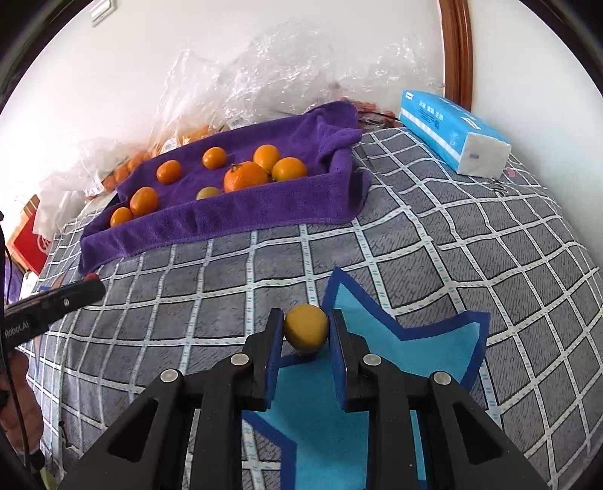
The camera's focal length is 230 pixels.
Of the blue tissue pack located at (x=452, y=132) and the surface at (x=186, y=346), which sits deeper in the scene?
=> The blue tissue pack located at (x=452, y=132)
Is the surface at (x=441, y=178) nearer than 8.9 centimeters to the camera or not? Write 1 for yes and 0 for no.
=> 0
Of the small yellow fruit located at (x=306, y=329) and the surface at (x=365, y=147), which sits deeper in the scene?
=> The surface at (x=365, y=147)
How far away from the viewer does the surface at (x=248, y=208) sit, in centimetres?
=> About 18.4 centimeters
